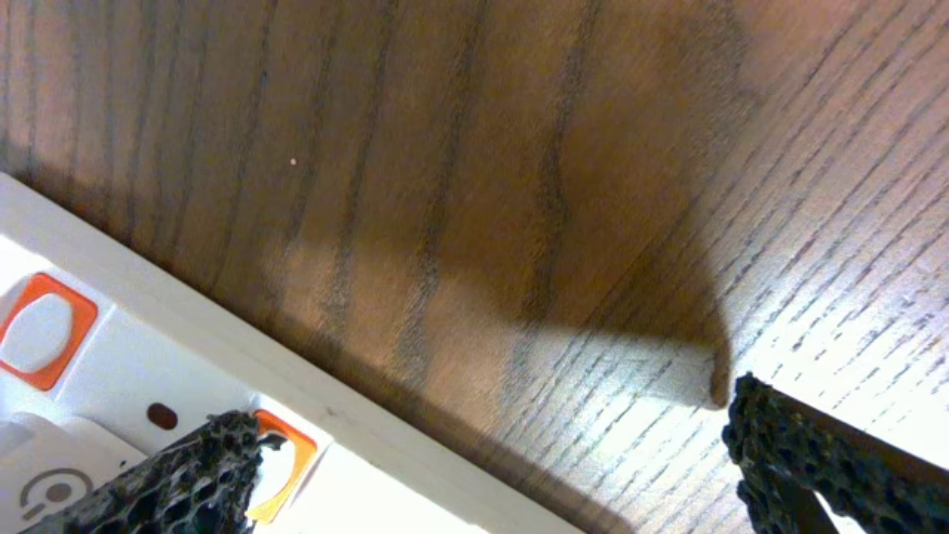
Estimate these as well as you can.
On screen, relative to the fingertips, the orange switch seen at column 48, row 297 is higher.
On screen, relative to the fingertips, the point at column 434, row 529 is lower.
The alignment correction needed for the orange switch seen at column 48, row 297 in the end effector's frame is 0.090m left and 0.023m up.
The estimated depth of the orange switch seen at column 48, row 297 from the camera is 0.101m.
